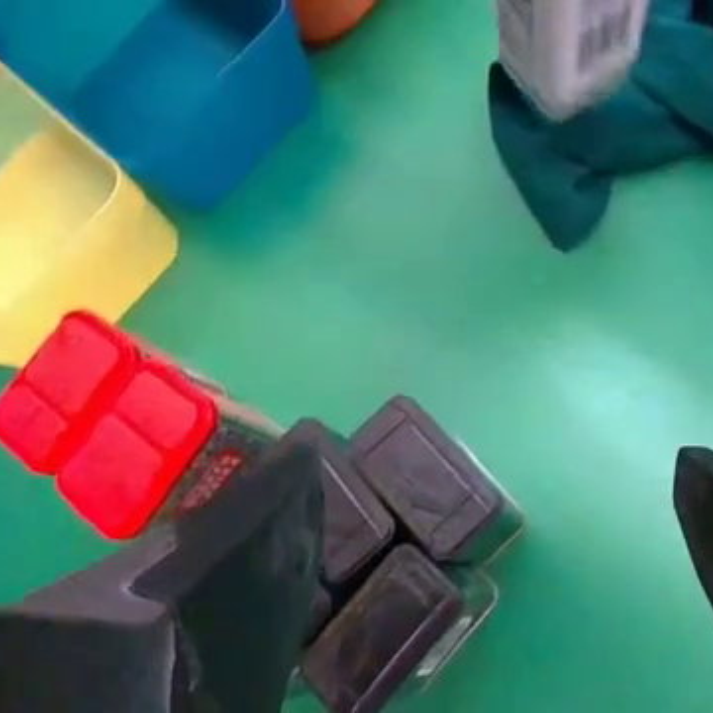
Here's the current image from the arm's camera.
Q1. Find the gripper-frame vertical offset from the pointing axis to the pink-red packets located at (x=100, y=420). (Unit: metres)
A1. 0.060m down

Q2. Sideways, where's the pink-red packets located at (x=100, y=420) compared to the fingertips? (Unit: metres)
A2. 0.151m left

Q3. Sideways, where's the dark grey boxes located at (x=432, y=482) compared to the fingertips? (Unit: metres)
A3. 0.013m left

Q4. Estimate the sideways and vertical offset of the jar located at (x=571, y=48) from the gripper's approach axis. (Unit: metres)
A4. 0.035m right, 0.079m up

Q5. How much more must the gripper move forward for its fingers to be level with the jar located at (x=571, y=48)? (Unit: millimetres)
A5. 151mm

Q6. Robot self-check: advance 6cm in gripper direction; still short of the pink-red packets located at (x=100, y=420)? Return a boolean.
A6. true

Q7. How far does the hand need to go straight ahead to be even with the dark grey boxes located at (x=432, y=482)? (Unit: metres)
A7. 0.101m

